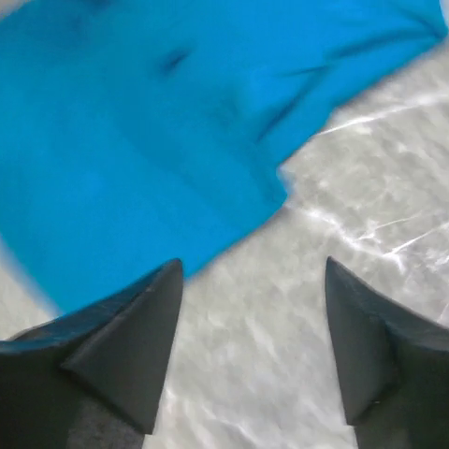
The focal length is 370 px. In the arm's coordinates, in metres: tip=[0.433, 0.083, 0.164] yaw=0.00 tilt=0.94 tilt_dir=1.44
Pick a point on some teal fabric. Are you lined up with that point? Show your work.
Teal fabric: at (129, 128)
Going straight down, the gripper lands at: (228, 255)
Gap right in the image ≈ -0.078 m
Gap up in the image ≈ 0.099 m
Image right, in the arm's axes = (cos(yaw), sin(yaw)) = (cos(0.00), sin(0.00)) = (1.000, 0.000)
Image up, in the arm's axes = (-sin(yaw), cos(yaw)) = (0.000, 1.000)
Move = gap right * image right + gap up * image up = -0.078 * (1.000, 0.000) + 0.099 * (0.000, 1.000) = (-0.078, 0.099) m
Goal = tip + move = (0.433, 0.083) + (-0.078, 0.099) = (0.355, 0.182) m
Length of the move = sqrt((-0.078)^2 + 0.099^2) = 0.126 m
Lined up (within 0.02 m)? 0.126 >= 0.02, so no
